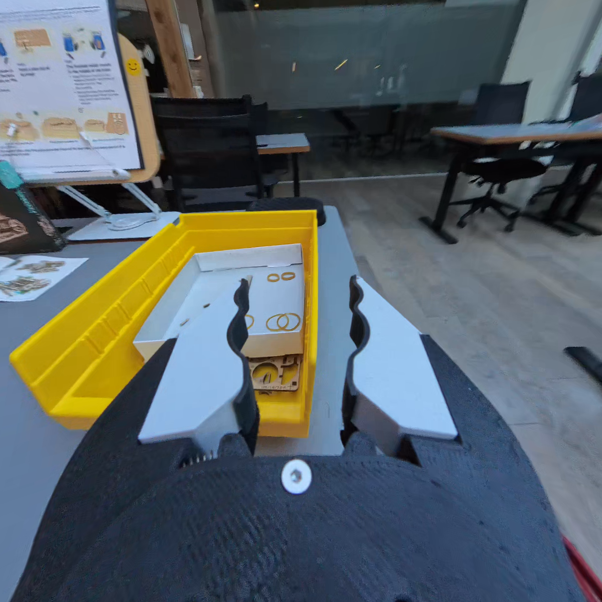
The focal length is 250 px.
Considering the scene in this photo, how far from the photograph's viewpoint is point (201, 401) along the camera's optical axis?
0.07 metres

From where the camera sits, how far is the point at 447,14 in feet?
9.78

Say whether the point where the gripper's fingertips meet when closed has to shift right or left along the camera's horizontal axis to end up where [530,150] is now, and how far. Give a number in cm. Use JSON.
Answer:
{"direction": "right", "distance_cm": 149.9}

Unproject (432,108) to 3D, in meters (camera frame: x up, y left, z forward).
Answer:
(2.683, -1.838, 3.529)

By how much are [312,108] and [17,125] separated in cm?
387.8

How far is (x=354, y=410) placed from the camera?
72 millimetres

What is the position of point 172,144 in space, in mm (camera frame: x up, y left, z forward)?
(726, 595, 1173)

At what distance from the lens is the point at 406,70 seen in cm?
326.6

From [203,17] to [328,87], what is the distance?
1.64 meters

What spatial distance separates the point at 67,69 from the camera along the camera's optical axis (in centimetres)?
44.5

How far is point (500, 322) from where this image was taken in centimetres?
134.9

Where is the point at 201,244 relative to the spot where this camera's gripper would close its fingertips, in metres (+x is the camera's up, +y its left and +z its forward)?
(0.079, 0.159, 0.256)

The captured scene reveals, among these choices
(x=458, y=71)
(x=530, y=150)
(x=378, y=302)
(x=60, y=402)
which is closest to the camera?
(x=378, y=302)

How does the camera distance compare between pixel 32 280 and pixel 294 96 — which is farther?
pixel 294 96

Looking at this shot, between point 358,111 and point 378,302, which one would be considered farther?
point 358,111

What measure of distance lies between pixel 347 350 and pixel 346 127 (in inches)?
168.91

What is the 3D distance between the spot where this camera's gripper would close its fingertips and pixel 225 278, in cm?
26.0

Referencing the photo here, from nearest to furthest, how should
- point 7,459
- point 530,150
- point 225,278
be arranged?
1. point 7,459
2. point 225,278
3. point 530,150

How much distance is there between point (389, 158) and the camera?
421.8 centimetres

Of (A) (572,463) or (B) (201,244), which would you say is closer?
(B) (201,244)

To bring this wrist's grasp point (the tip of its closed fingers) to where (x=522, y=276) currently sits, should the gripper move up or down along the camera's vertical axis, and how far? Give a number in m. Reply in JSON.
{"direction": "up", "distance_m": 0.148}

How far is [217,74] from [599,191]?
4.83 meters

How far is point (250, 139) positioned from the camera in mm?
1207

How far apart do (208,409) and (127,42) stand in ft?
2.18

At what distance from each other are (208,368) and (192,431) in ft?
0.07

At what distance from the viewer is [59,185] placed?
0.52 meters

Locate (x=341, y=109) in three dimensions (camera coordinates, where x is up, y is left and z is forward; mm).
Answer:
(2672, -568, 3531)
